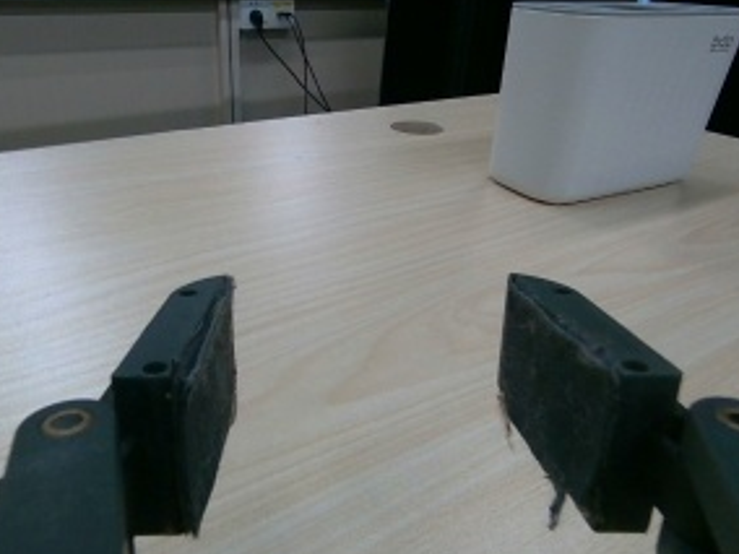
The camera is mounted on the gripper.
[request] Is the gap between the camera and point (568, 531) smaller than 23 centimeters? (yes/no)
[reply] Yes
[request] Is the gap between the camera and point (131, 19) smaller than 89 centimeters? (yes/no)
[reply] No
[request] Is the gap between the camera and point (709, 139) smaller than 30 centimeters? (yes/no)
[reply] No
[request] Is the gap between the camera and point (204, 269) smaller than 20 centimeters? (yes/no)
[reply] No
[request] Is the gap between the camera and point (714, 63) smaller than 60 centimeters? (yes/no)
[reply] Yes
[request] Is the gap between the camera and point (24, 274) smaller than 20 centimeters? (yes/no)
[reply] No
